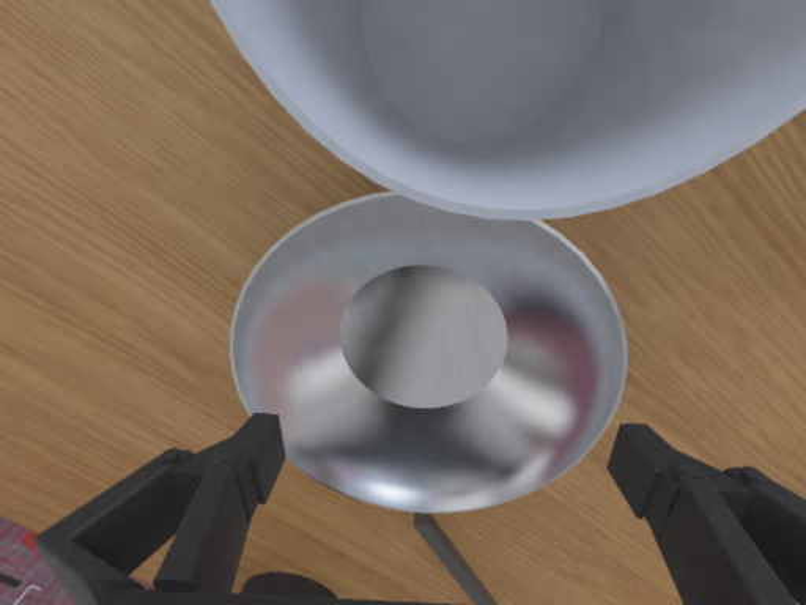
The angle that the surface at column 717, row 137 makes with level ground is 90 deg.
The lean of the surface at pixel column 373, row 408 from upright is 58 deg.
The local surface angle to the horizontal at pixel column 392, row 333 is 0 deg.
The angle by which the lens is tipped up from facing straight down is 26 deg.
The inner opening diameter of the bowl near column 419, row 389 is 16 cm.
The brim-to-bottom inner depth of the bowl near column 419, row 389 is 3 cm.
